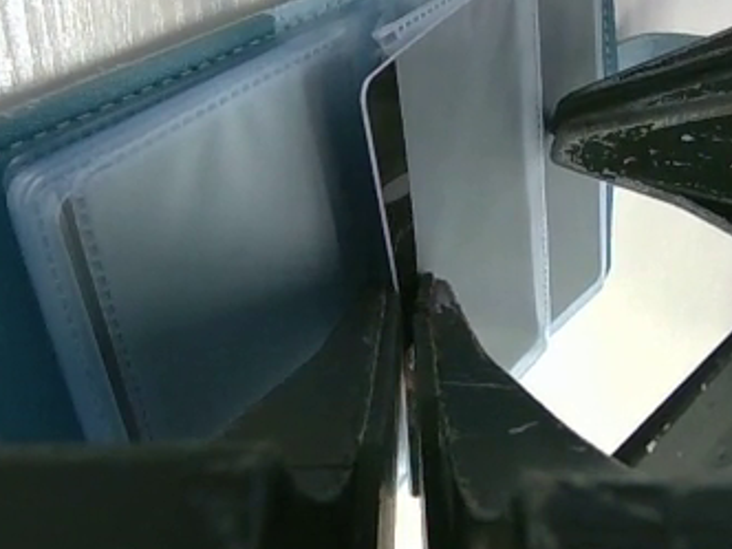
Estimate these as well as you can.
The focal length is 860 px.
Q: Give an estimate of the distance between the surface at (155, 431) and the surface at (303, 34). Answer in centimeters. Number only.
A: 5.9
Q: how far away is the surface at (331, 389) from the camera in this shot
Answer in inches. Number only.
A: 3.8
